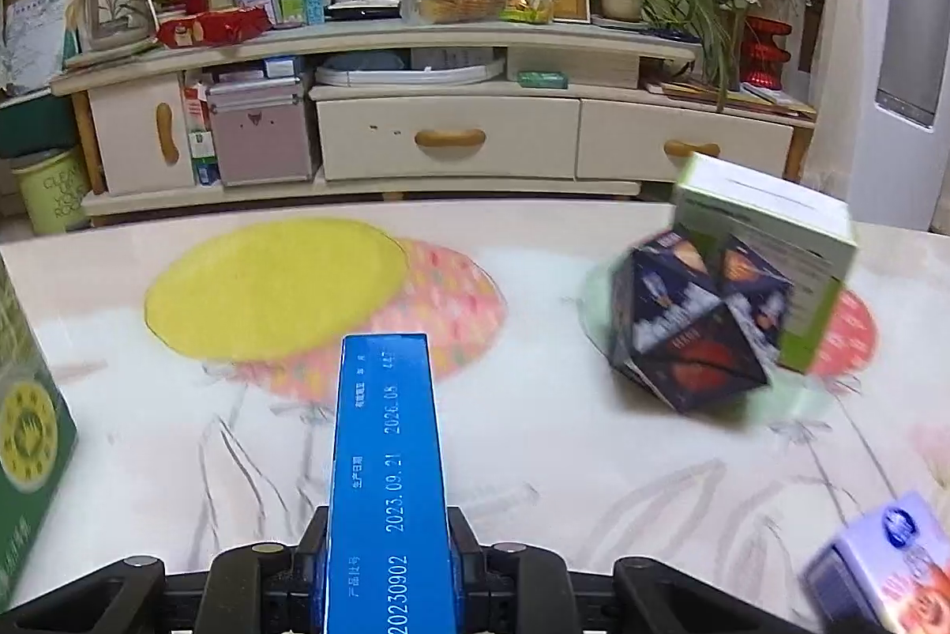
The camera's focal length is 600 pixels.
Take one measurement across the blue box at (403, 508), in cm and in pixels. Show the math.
Real size ~ 2.4 cm
Edge pixels: (330, 508), (445, 508)
Apparent size = 445 - 330 = 115 px
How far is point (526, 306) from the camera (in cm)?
26.2
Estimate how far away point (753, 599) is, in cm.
14.9
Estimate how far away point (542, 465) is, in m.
0.19
